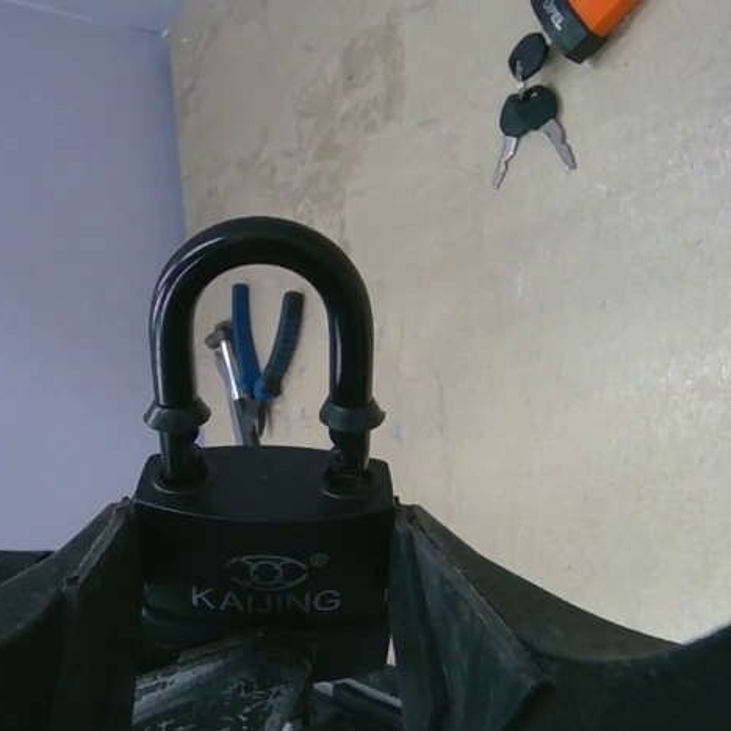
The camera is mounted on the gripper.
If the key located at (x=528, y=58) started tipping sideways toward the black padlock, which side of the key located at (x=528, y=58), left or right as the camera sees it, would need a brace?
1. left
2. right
1
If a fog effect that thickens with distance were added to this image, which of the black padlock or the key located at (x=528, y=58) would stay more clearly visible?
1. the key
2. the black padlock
2
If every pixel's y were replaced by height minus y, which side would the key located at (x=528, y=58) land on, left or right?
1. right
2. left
1
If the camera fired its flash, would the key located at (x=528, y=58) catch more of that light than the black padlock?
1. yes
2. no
2
